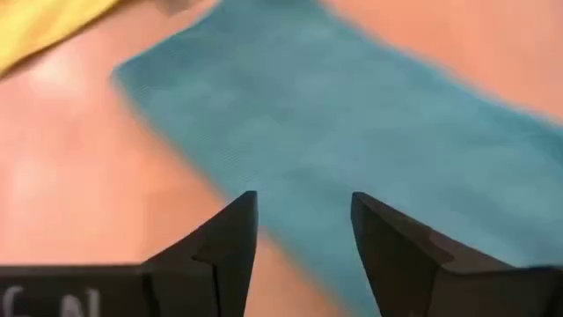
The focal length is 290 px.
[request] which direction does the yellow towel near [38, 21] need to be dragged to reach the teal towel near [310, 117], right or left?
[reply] Right.
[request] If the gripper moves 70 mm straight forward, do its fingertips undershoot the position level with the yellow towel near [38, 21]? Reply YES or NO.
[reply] YES.
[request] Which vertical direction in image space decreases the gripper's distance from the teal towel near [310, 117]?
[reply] Up.
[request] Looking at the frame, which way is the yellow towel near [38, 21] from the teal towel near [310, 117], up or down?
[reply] Up.
